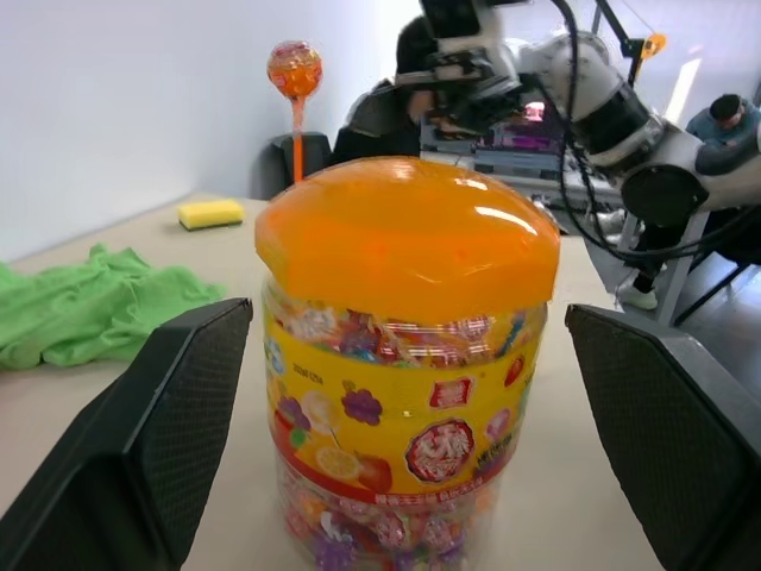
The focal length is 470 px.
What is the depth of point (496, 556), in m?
0.253
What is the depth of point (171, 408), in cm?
6.4
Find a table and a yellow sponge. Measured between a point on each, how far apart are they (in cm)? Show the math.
Table: at (595, 393), depth ~ 9.1 cm
Yellow sponge: at (211, 213), depth ~ 77.5 cm
Gap in the image plane ~ 35.1 cm
Depth gap = 77.5 - 9.1 = 68.4 cm
Straight-line distance = sqrt(gap in the image plane**2 + depth gap**2) = sqrt(35.1**2 + 68.4**2) = 76.9 cm
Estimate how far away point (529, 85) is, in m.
0.373
